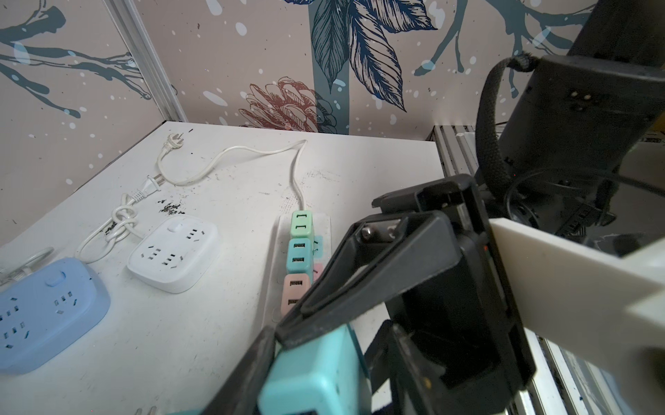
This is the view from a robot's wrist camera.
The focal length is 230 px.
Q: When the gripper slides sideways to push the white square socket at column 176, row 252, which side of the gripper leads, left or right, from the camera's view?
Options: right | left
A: left
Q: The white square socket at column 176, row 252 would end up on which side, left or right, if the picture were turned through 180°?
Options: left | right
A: right
